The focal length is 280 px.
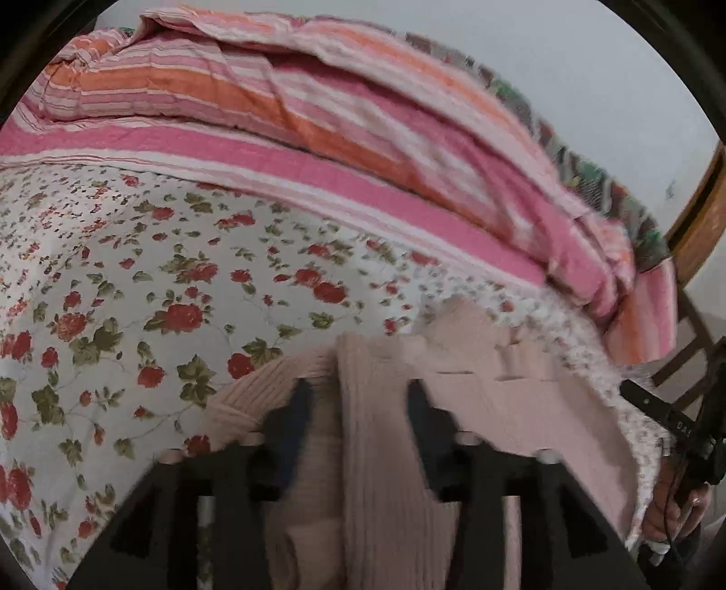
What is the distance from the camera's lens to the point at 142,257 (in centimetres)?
12.9

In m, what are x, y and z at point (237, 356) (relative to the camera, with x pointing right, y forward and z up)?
(-0.058, 0.121, -0.022)

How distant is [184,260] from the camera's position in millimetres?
143

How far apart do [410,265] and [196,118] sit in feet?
1.039

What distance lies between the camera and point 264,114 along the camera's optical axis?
0.240 meters

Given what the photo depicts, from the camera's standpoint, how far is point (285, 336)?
0.140 metres

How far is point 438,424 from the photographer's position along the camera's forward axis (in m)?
0.083

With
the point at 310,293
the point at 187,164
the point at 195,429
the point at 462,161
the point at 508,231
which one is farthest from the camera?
the point at 508,231

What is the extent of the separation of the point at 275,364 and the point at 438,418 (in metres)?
0.076

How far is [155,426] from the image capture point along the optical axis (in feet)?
0.276

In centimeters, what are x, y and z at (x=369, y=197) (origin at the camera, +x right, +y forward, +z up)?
(1.1, 28.9, 12.5)

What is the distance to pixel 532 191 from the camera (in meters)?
0.309

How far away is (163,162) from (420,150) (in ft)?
0.932

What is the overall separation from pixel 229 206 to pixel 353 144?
16.3 centimetres

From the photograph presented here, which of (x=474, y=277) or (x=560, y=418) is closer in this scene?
(x=560, y=418)

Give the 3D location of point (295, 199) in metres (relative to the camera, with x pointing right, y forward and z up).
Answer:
(-0.061, 0.243, 0.106)

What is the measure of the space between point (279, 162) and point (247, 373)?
0.794ft

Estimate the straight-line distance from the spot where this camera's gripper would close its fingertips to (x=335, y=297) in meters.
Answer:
0.065

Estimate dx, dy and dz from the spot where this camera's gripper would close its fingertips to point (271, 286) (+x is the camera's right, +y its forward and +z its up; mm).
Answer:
(-53, 30, 49)

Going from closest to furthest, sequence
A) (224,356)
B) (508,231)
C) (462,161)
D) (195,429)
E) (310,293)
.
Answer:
(195,429) → (224,356) → (310,293) → (462,161) → (508,231)

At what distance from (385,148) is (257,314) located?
248 mm

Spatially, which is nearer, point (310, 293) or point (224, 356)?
point (224, 356)

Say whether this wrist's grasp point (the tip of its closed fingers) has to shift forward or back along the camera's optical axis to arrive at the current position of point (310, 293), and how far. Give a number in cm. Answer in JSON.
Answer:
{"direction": "forward", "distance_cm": 3.9}

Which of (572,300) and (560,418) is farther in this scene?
(572,300)

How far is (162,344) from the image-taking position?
0.106 metres

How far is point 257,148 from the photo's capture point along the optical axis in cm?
26.1

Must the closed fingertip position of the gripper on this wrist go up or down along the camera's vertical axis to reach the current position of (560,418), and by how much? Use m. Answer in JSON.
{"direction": "down", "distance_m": 0.058}
